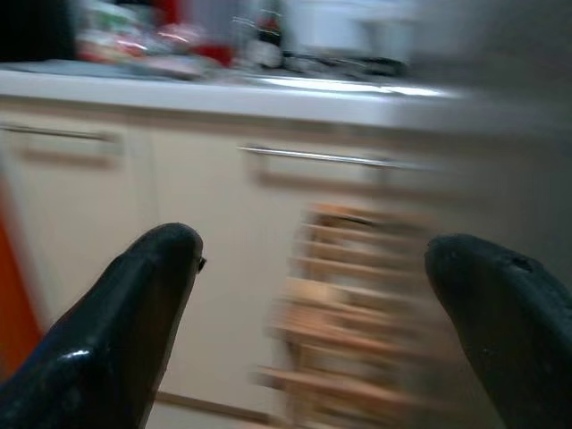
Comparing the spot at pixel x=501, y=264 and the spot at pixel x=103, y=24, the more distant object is the spot at pixel x=103, y=24.
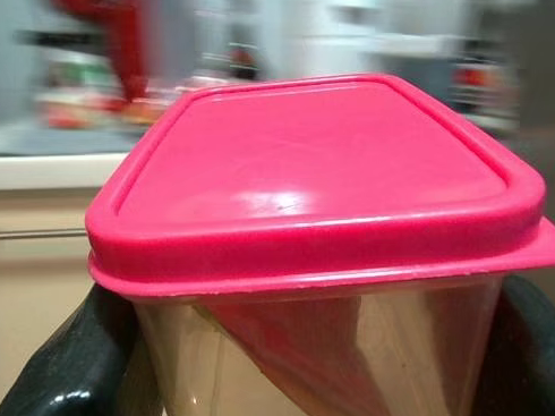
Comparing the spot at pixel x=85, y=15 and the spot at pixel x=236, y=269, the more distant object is the spot at pixel x=85, y=15.
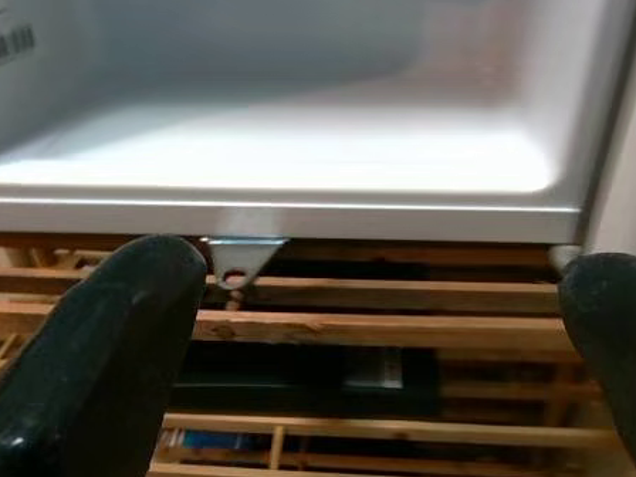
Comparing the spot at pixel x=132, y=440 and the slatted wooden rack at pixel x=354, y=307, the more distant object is the slatted wooden rack at pixel x=354, y=307.
